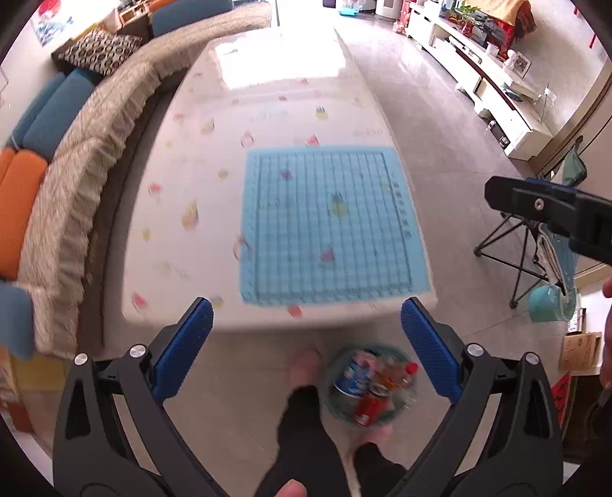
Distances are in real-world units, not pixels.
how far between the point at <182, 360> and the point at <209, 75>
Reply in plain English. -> Somewhere around 98.8 cm.
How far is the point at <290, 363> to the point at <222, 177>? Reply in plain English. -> Just about 66.2 cm.
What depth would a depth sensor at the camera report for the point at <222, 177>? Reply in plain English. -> Roughly 51.1 cm from the viewpoint.
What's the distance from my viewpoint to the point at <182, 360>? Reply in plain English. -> Approximately 7.6 cm.
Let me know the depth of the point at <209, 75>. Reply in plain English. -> Somewhere near 70.0 cm.
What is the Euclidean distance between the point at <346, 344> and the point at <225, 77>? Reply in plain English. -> Close to 107.7 cm.
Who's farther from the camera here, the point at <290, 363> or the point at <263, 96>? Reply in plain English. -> I'd go with the point at <290, 363>.
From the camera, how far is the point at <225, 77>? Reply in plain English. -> I'd say 68.0 cm.
